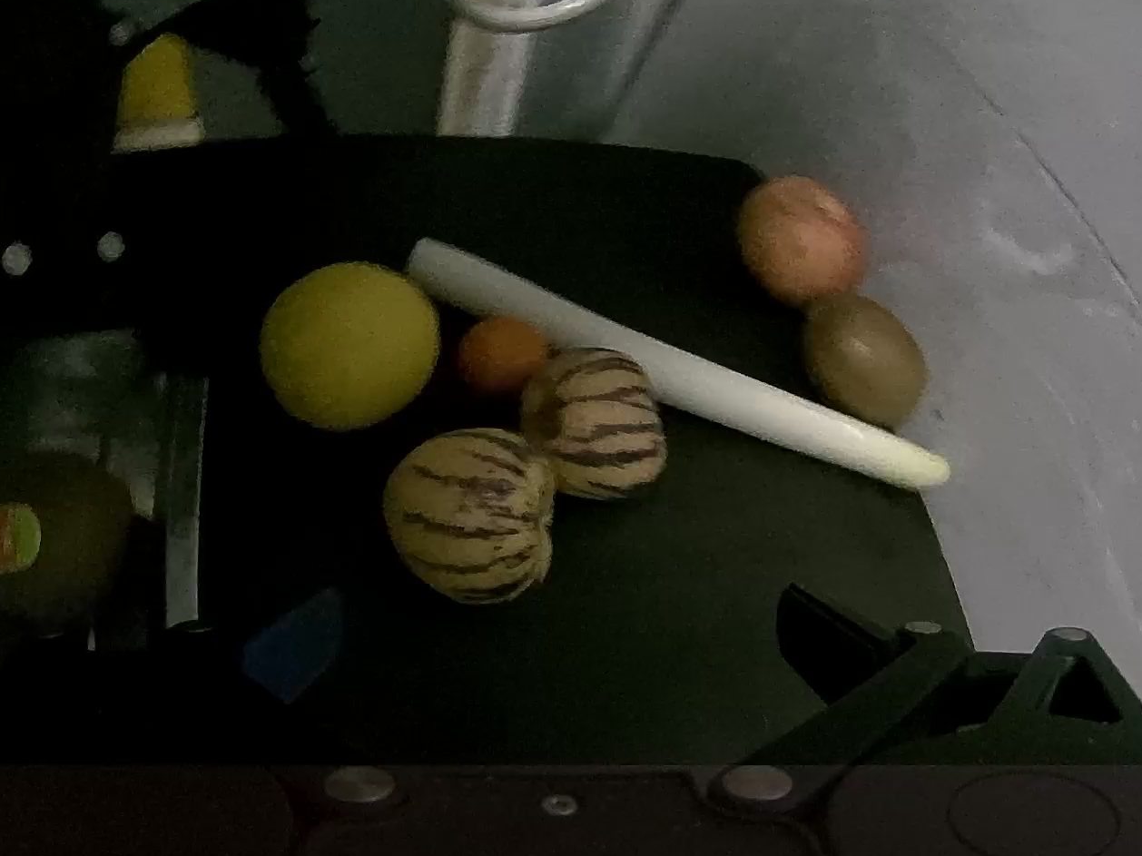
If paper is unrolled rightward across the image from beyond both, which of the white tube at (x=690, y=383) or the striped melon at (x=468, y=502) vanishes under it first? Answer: the striped melon
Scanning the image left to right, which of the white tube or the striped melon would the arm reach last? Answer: the white tube
